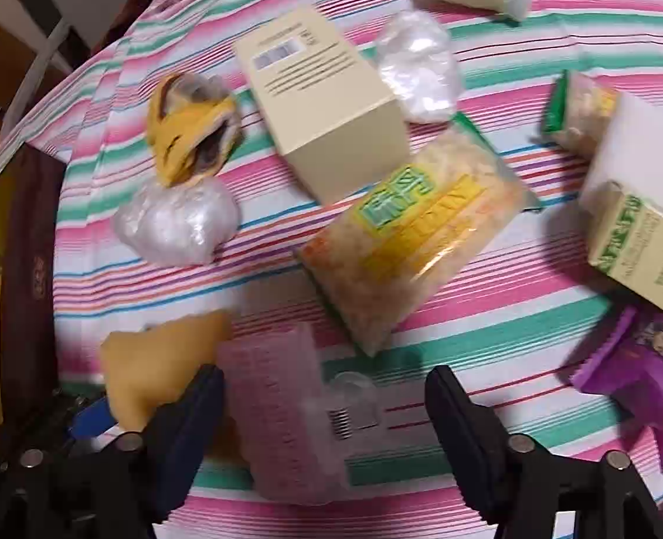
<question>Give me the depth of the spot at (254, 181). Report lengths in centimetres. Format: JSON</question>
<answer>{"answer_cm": 19.8}</answer>
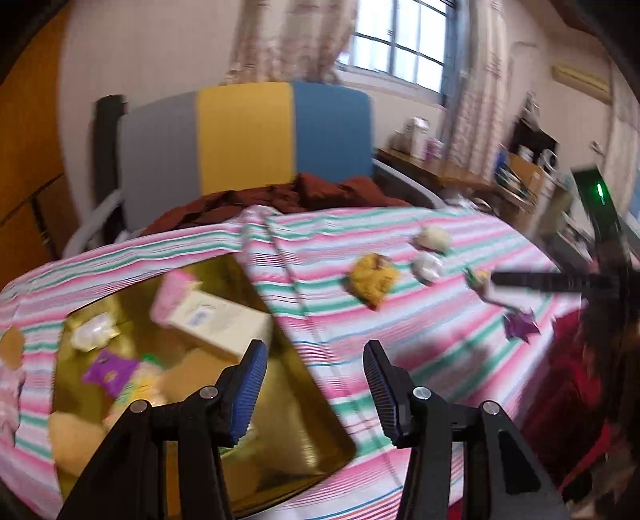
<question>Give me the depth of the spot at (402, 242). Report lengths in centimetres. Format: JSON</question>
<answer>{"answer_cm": 47.6}</answer>
